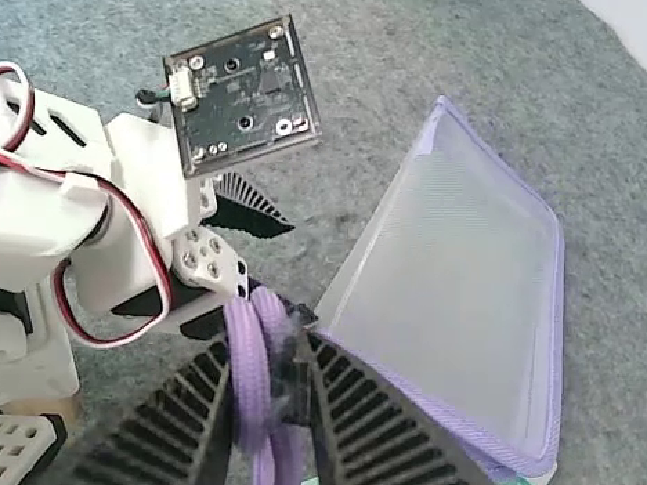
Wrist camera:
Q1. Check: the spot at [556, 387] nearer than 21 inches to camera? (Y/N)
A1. Y

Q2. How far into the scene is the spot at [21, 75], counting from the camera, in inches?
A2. 7.8 inches

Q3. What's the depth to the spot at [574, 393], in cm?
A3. 37.1 centimeters

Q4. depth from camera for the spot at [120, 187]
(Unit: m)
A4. 0.213 meters

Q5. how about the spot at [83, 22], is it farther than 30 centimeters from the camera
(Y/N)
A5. Y

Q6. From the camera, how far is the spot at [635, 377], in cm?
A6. 38.2 centimeters

